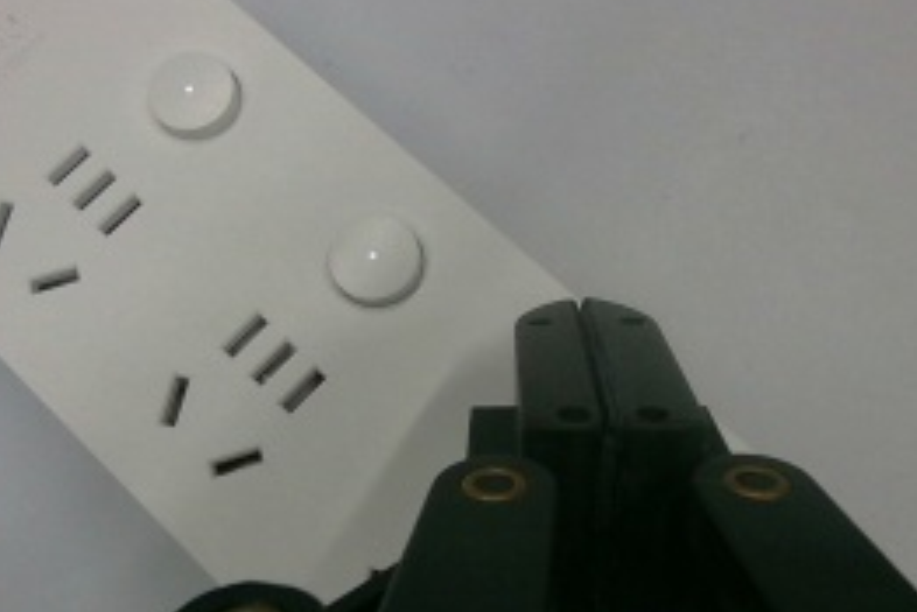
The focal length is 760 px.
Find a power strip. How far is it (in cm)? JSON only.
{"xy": [243, 292], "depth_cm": 11.7}
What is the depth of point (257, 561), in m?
0.109
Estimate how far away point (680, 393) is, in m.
0.088
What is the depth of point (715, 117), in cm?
15.5
